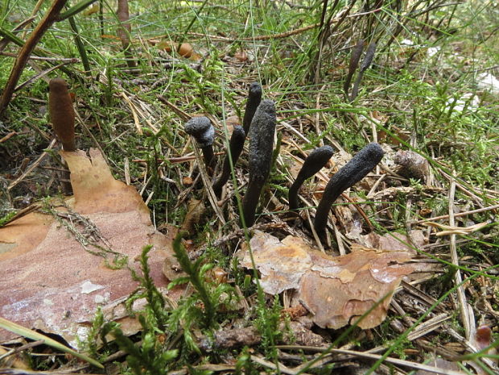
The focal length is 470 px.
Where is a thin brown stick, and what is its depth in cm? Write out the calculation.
Pixel: (457, 274)
Opposite edges: (454, 172), (468, 339)
Apparent size = sqrt((468 - 454)^2 + (339 - 172)^2) = 168 px
True size: about 6.7 cm
Distance = focal length * true size / apparent size = 470 * 6.7 / 168 = 18.7 cm
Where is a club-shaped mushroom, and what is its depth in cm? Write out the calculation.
Pixel: (260, 157)
Opposite edges: (249, 225), (268, 99)
Apparent size = sqrt((268 - 249)^2 + (225 - 99)^2) = 127 px
True size: about 5.2 cm
Distance = focal length * true size / apparent size = 470 * 5.2 / 127 = 19.2 cm
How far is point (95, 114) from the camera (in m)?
0.257
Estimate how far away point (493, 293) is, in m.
0.199
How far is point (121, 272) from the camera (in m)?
0.187
